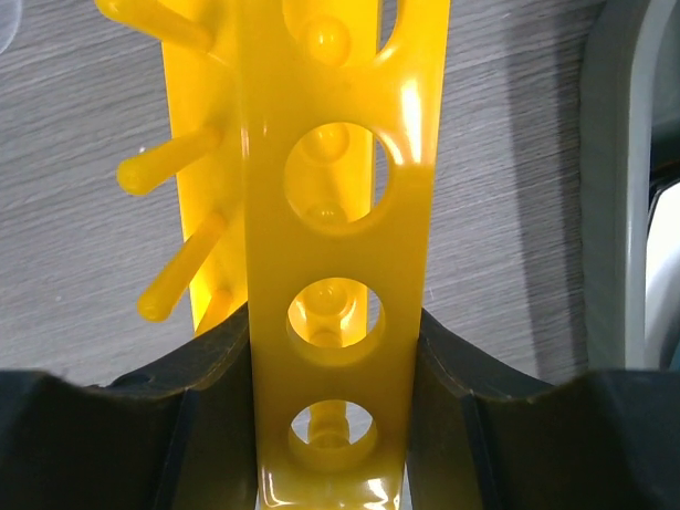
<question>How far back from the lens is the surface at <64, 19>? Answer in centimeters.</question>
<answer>Its depth is about 17.7 centimeters.</answer>
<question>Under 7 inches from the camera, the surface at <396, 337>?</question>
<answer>Yes</answer>
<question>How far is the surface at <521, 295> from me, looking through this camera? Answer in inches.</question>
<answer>Somewhere near 9.5 inches.</answer>
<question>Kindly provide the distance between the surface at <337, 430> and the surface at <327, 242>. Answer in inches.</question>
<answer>Looks like 2.3 inches.</answer>
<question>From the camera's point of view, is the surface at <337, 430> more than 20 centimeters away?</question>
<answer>No</answer>
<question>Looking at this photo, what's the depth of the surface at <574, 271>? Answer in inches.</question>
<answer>Close to 9.3 inches.</answer>
